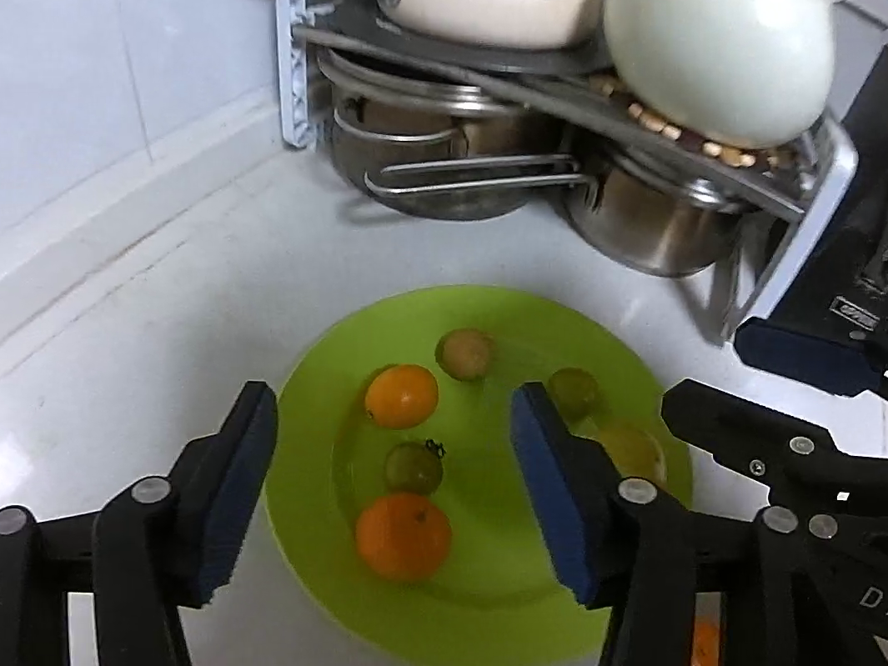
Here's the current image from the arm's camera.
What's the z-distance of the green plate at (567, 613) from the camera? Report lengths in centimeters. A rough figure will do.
18 cm

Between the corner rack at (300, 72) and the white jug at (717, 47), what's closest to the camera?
the white jug

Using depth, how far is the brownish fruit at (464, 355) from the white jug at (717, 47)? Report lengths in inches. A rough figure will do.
8 in

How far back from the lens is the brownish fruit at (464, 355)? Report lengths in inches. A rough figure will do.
11 in

